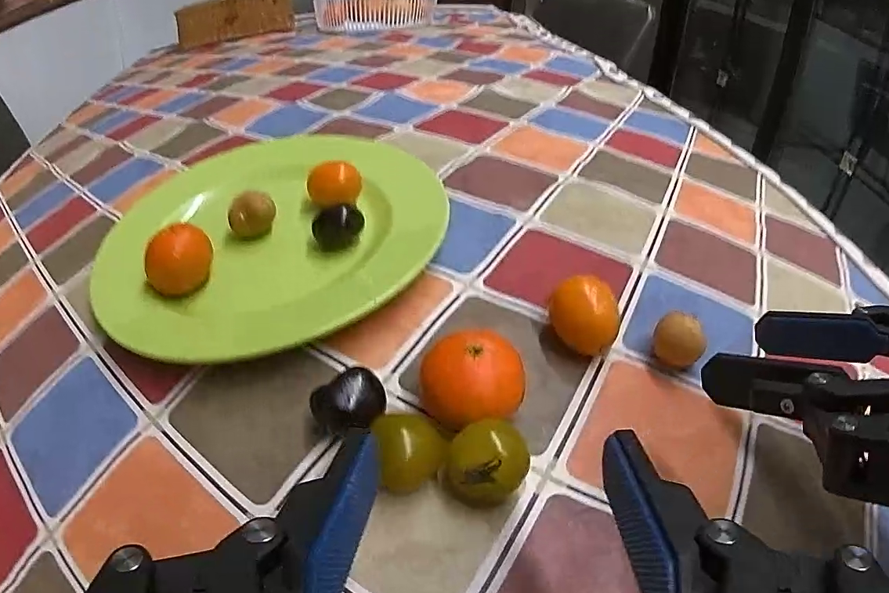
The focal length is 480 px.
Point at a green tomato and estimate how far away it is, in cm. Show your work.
Location: (410, 442)
Endpoints: (404, 413), (418, 487)
Apparent size = sqrt((418 - 404)^2 + (487 - 413)^2) = 75 px
Actual size: about 2.6 cm
Depth = focal length * actual size / apparent size = 480 * 2.6 / 75 = 16.6 cm
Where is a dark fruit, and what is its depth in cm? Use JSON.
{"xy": [337, 227], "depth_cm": 24.4}
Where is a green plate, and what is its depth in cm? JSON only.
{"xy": [271, 294], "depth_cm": 22.7}
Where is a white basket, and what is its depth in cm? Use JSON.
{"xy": [371, 5], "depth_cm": 74.2}
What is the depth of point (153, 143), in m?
0.38
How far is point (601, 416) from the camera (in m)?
0.20
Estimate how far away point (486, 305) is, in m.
0.24
